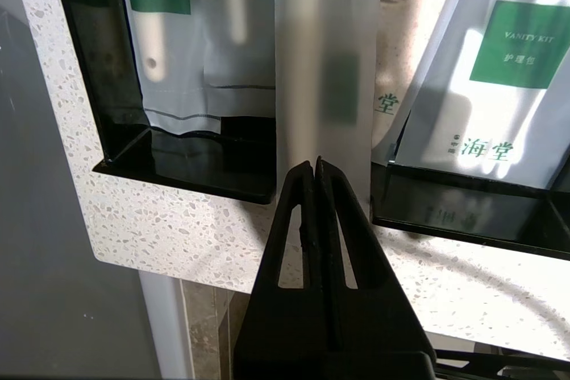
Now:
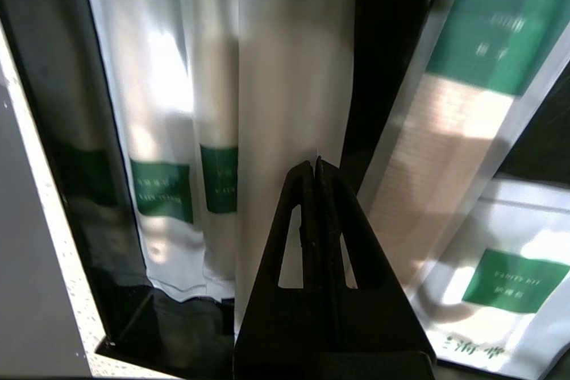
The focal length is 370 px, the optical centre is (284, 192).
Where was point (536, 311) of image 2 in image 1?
[547, 85]
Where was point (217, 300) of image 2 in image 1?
[218, 131]
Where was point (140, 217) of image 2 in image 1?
[133, 17]
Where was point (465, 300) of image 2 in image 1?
[473, 79]
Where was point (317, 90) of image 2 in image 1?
out of view
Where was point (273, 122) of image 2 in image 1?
out of view
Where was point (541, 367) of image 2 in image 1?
[550, 168]
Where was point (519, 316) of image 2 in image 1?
[529, 94]
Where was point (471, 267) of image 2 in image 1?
[480, 29]
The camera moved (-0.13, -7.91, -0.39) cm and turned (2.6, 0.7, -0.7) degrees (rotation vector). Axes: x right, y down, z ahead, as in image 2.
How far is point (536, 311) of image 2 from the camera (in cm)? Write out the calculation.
Match in image 1: (547, 85)
Lens distortion: small
Without the rotation = (547, 85) rotated by (-2.6, -0.7, 0.7) degrees = (538, 107)
Disparity in y = 107 - 311 = -204 px
Pixels from centre = 107 - 192 = -85 px
Depth = (focal length × move down - pixels from centre × move ahead) / disparity = (370 × (-7.91) - (-85) × (-0.39)) / (-204) = (-2926.7 - 33.15) / (-204) = -2959.85 / (-204) = 14.5 cm
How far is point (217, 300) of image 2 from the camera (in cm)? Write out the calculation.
Match in image 1: (218, 131)
Lens distortion: small
Without the rotation = (218, 131) rotated by (-2.6, -0.7, 0.7) degrees = (214, 147)
Disparity in y = 147 - 300 = -153 px
Pixels from centre = 147 - 192 = -45 px
Depth = (focal length × move down - pixels from centre × move ahead) / disparity = (370 × (-7.91) - (-45) × (-0.39)) / (-153) = (-2926.7 - 17.55) / (-153) = -2944.25 / (-153) = 19.2 cm
